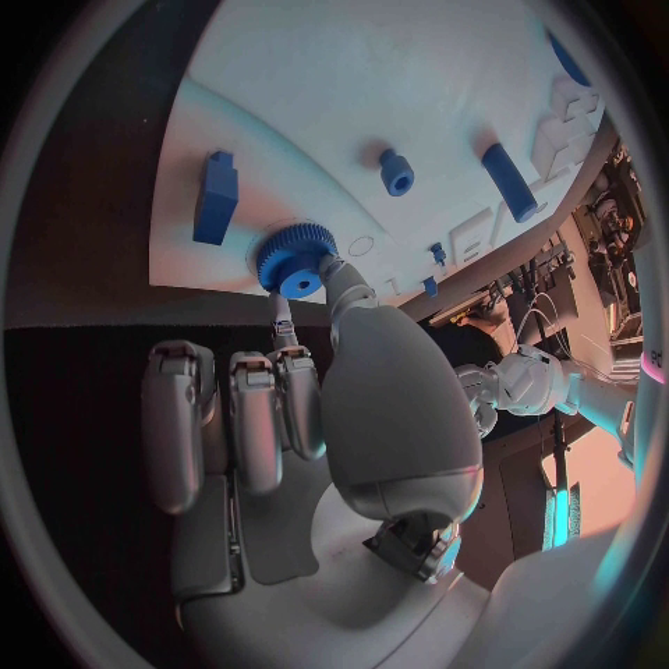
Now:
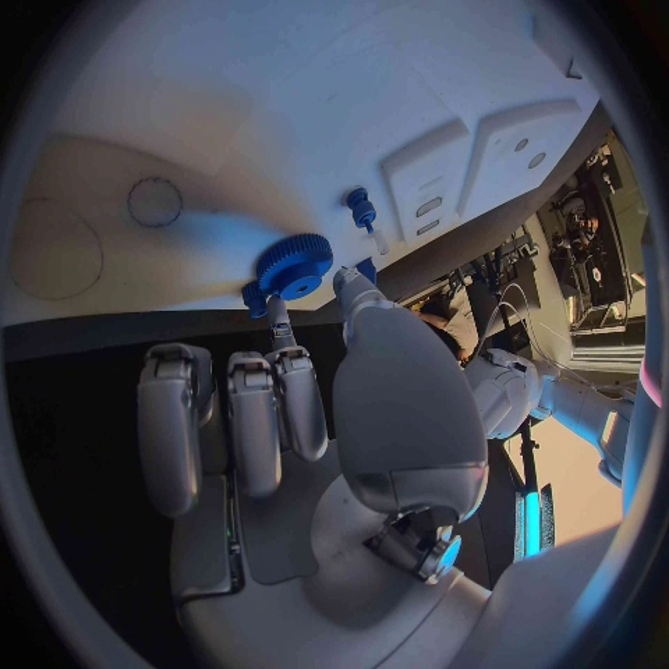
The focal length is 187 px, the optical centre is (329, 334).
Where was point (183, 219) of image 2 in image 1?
[365, 253]
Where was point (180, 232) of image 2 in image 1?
[359, 258]
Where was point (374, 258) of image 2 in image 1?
[435, 276]
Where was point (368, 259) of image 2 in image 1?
[432, 277]
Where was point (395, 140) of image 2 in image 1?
[458, 222]
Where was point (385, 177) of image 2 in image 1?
[451, 237]
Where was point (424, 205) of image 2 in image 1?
[469, 247]
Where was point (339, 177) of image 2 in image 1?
[431, 239]
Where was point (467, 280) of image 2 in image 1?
[507, 291]
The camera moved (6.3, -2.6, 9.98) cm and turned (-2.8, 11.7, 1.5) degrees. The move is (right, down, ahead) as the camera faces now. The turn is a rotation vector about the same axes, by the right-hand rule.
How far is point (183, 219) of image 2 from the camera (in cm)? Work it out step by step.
Match in image 1: (365, 253)
Lens distortion: too large to triangulate
Estimated depth ≈ 6.3 cm
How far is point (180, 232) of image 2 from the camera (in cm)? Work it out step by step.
Match in image 1: (359, 258)
Lens distortion: too large to triangulate
Estimated depth ≈ 6.7 cm
